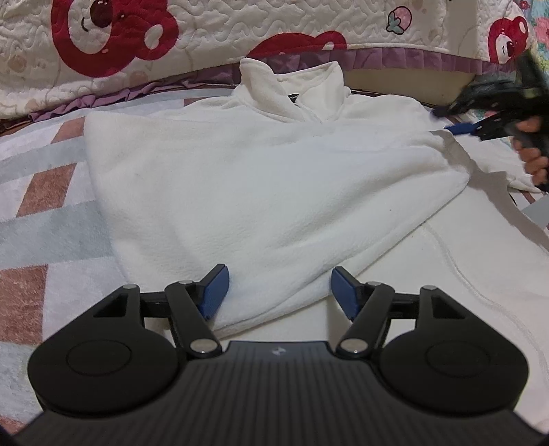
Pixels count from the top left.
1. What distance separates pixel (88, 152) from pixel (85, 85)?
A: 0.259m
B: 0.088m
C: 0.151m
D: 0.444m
A
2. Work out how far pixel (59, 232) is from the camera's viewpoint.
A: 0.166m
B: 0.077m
A
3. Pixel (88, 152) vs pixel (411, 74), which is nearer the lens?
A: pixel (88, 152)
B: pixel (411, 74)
A
